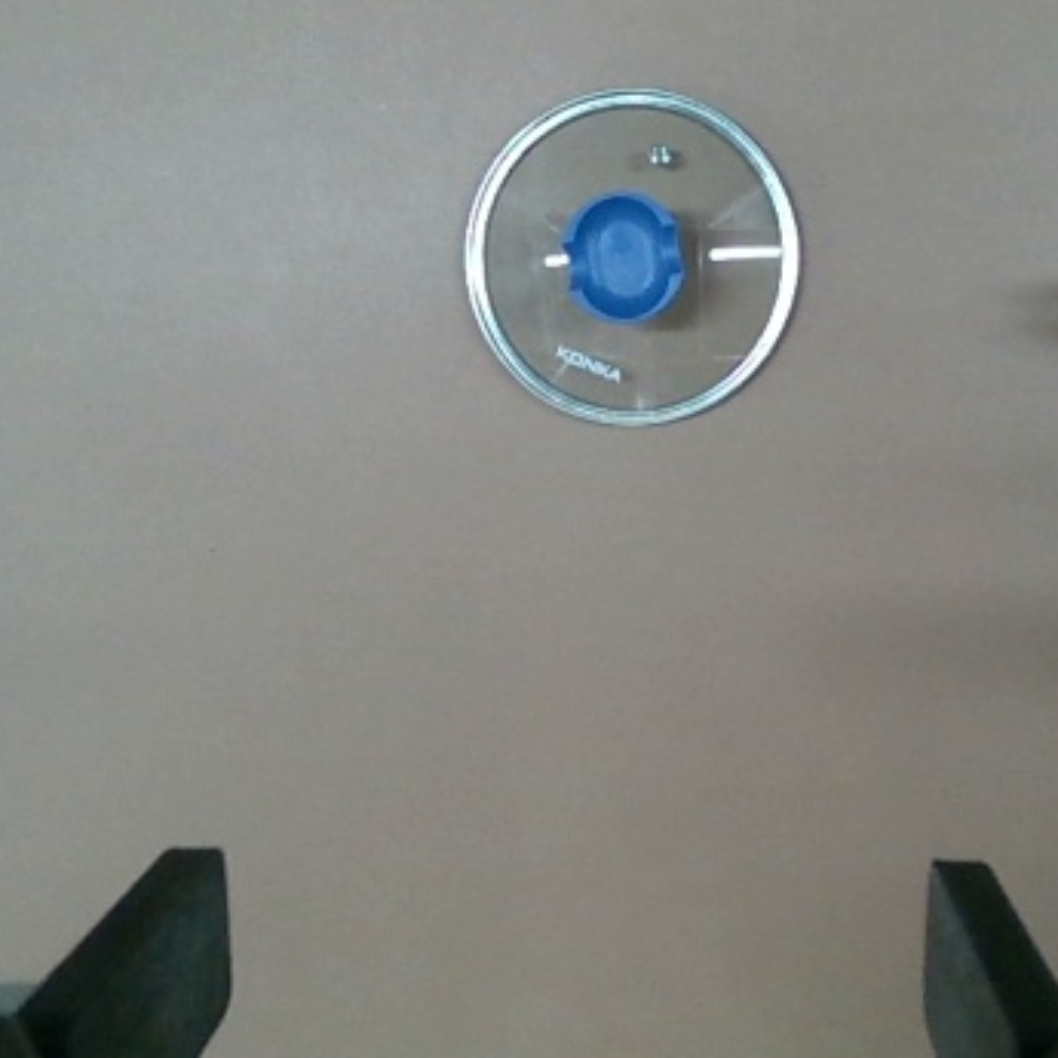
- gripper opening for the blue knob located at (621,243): 5.4 centimetres
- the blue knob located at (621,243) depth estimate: 56.3 centimetres
